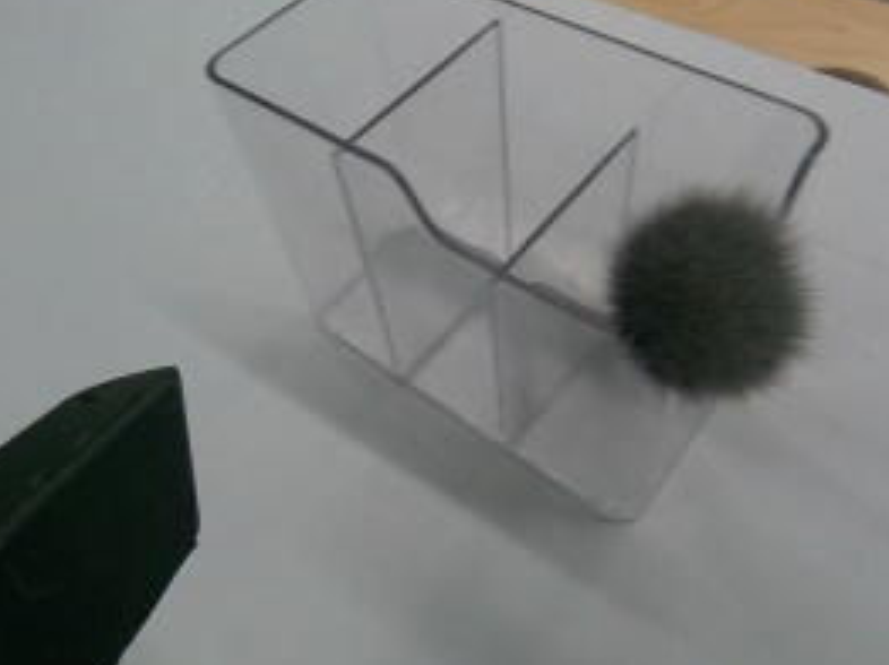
The grey fur ball stays where it is. Does the organiser near [463, 130] need to be moved left or right to reach it? right
Is the organiser near [463, 130] positioned nearer to the camera than the grey fur ball, or farther away from it? Answer with closer or farther. farther
Is the grey fur ball narrow enough for gripper fingers that max out at 1.3 cm? Write 1 for yes and 0 for no. 0
